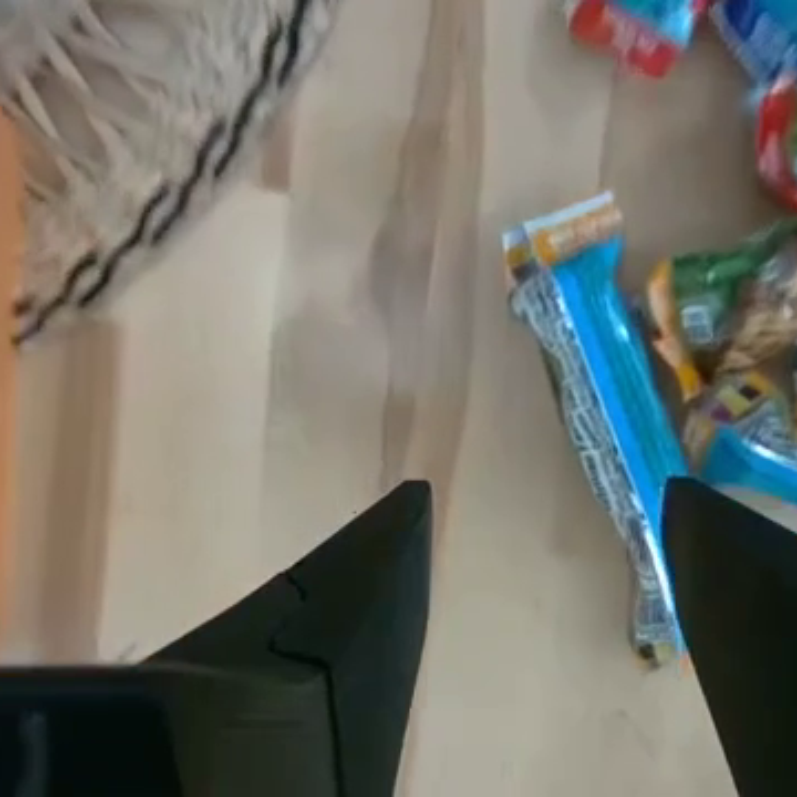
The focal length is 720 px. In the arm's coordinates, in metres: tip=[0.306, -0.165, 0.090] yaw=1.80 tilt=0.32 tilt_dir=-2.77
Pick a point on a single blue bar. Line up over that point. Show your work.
Single blue bar: pixel (598, 421)
Going straight down, the gripper lands at: (546, 443)
Gap right in the image ~ 0.012 m
Gap up in the image ~ 0.008 m
Image right, in the arm's axes = (cos(yaw), sin(yaw)) = (cos(1.80), sin(1.80)) = (-0.227, 0.974)
Image up, in the arm's axes = (-sin(yaw), cos(yaw)) = (-0.974, -0.227)
Move = gap right * image right + gap up * image up = 0.012 * (-0.227, 0.974) + 0.008 * (-0.974, -0.227) = (-0.011, 0.010) m
New position = tip + move = (0.306, -0.165) + (-0.011, 0.010) = (0.295, -0.155) m
Length of the move = sqrt((-0.011)**2 + 0.010**2) = 0.015 m
Already lined up (within 0.02 m)? 0.015 < 0.02, so yes
